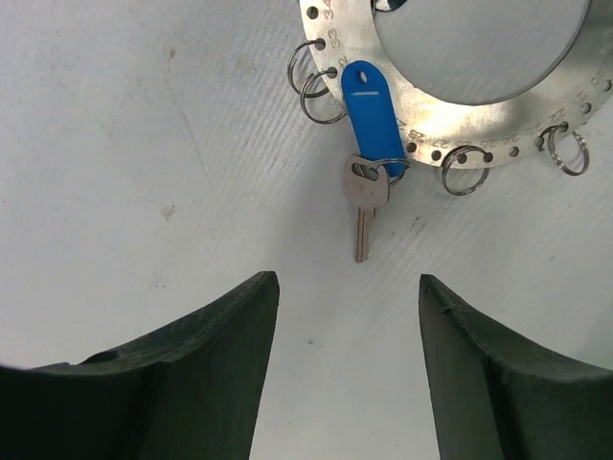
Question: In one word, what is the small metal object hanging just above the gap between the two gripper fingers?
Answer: Key

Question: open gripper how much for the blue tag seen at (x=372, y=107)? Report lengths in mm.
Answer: 18

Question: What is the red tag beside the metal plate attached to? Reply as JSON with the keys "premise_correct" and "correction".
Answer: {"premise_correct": false, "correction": "The tag beside the metal plate is blue, not red."}

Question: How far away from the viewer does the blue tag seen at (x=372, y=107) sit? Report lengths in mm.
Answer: 165

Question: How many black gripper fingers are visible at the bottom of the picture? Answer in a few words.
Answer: Two gripper fingers

